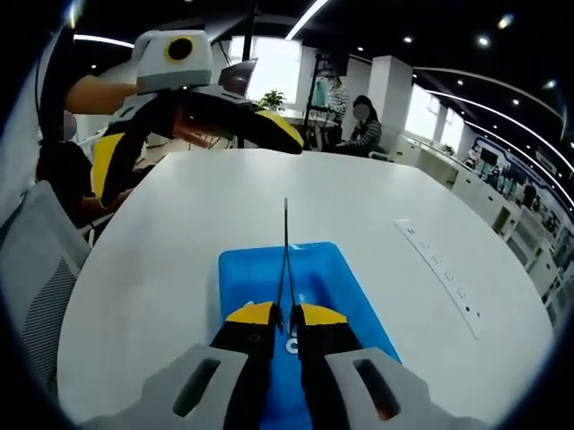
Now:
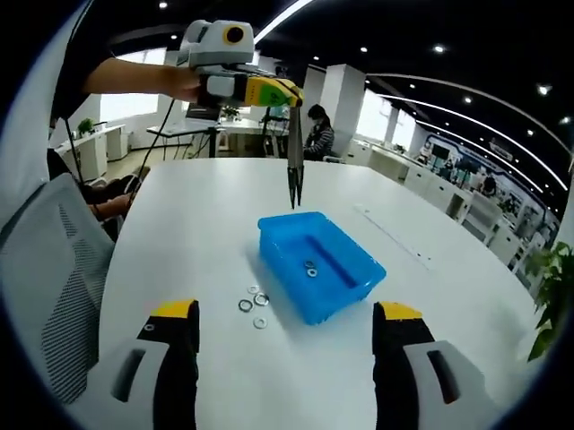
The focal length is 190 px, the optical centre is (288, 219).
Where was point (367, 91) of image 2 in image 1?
[415, 86]
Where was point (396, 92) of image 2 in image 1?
[444, 89]
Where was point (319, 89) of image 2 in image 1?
[365, 80]
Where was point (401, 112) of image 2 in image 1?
[449, 110]
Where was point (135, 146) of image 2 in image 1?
hidden
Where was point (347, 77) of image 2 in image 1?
[394, 70]
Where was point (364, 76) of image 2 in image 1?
[411, 70]
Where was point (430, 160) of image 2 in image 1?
[477, 165]
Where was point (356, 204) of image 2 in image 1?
[399, 219]
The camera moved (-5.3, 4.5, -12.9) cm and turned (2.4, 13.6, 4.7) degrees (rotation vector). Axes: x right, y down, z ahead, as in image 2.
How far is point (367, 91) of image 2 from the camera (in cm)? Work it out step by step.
In image 1: (415, 86)
Lens distortion: too large to triangulate
Depth by eye ≈ 405.0 cm
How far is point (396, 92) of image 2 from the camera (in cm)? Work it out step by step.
In image 1: (444, 89)
Lens distortion: too large to triangulate
Depth by eye ≈ 367.8 cm
